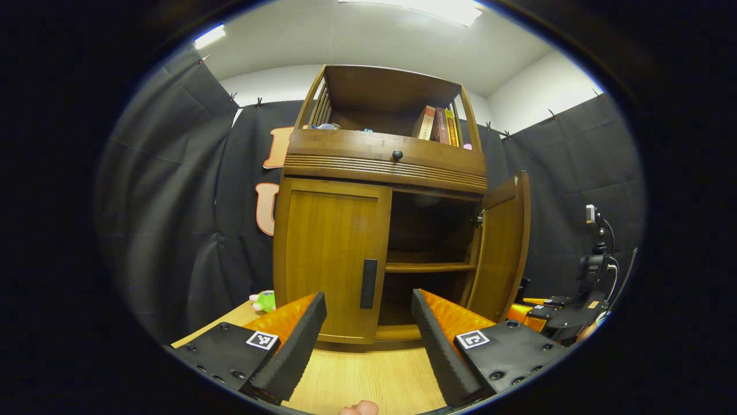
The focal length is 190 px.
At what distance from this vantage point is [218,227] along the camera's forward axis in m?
0.793

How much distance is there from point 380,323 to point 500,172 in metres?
1.207

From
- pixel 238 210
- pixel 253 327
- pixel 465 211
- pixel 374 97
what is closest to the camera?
pixel 253 327

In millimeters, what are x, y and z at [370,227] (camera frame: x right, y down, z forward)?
(7, 47, 441)

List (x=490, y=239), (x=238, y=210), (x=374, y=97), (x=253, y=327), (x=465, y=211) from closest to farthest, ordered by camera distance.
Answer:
(x=253, y=327) < (x=490, y=239) < (x=465, y=211) < (x=374, y=97) < (x=238, y=210)

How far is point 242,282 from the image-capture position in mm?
877

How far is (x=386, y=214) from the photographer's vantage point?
0.446 m

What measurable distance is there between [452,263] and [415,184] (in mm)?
297

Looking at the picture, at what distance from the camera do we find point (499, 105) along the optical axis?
132.1 centimetres

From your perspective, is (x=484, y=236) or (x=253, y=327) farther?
(x=484, y=236)

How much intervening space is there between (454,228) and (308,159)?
1.804ft

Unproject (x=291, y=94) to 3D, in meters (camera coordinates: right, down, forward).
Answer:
(-0.564, -0.971, 1.030)

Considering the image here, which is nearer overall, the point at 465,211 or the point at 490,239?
the point at 490,239

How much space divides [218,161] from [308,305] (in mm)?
1155

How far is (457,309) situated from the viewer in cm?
10.3

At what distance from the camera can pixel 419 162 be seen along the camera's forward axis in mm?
456

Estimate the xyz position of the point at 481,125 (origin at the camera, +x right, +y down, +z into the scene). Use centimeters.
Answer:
(80.5, -68.2, 99.5)

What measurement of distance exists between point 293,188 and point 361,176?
0.566 feet

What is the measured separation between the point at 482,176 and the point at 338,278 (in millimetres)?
507

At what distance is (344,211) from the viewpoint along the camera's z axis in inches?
17.23

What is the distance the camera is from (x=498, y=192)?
379mm

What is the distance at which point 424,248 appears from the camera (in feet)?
2.587

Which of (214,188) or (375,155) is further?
(214,188)
